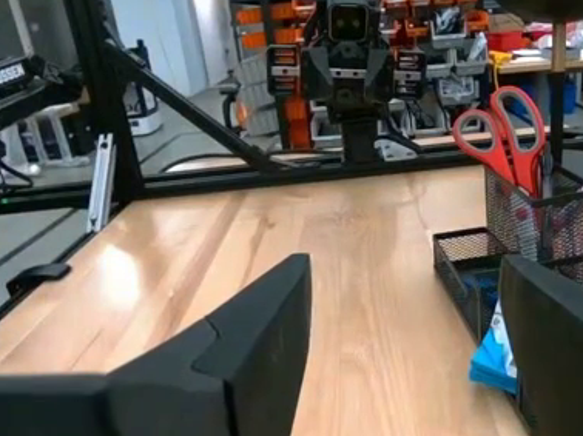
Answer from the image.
To bring the tool in line with the red-handled scissors at (515, 162), nudge it right.
Along the tool axis, the red-handled scissors at (515, 162) sits beyond the tool tip by thirty-one centimetres.
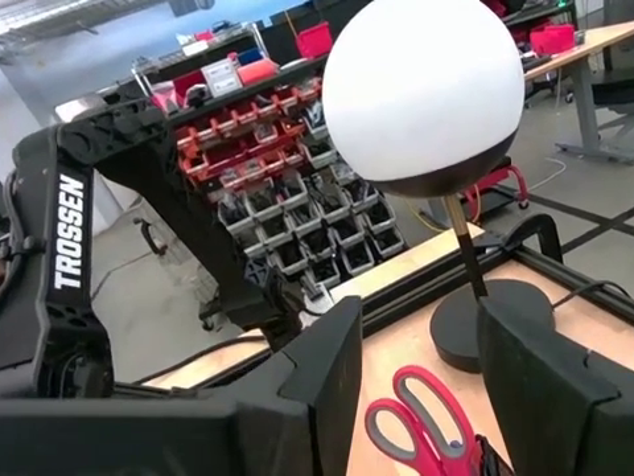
To bring the tool in line with the white globe at (422, 97), nudge it right.
Along the tool axis, the white globe at (422, 97) sits beyond the tool tip by twenty-eight centimetres.
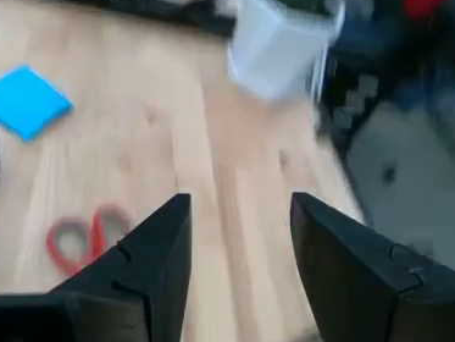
To bring the tool in line with the scissors at (110, 224), nudge it left.
Along the tool axis, the scissors at (110, 224) sits beyond the tool tip by twenty-two centimetres.
